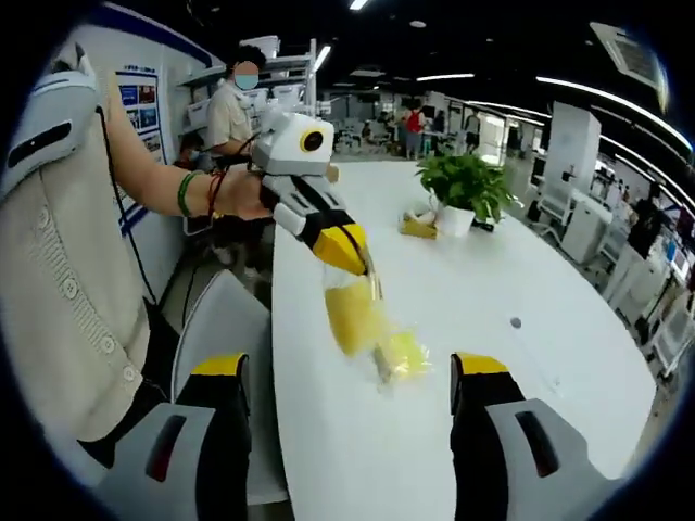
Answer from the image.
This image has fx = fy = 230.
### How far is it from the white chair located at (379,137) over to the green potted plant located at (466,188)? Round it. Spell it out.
Five hundred sixty-two centimetres

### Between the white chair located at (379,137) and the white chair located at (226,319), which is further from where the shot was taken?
The white chair located at (379,137)

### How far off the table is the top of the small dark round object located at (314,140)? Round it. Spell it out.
Forty centimetres

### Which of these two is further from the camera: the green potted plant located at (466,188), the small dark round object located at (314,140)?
The green potted plant

